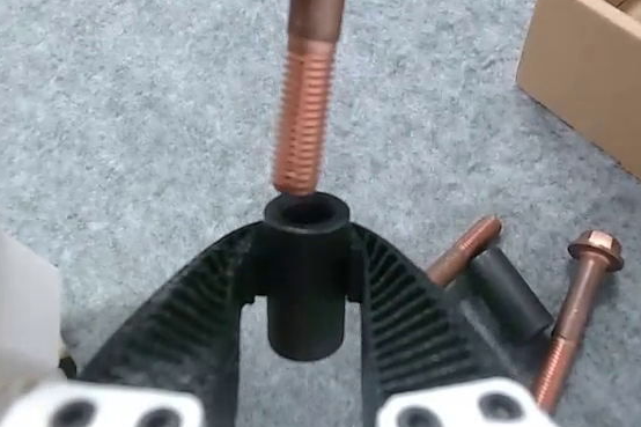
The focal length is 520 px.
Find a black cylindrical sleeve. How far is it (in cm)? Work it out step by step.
Position in the image: (306, 304)
Endpoints: (260, 277), (350, 277)
Apparent size = 350 - 260 = 90 px
Physical size ≈ 2.1 cm
Distance from the camera = focal length × physical size / apparent size = 520 × 2.1 / 90 = 12.1 cm
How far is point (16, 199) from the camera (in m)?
0.265
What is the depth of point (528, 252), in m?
0.218
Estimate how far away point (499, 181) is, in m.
0.236
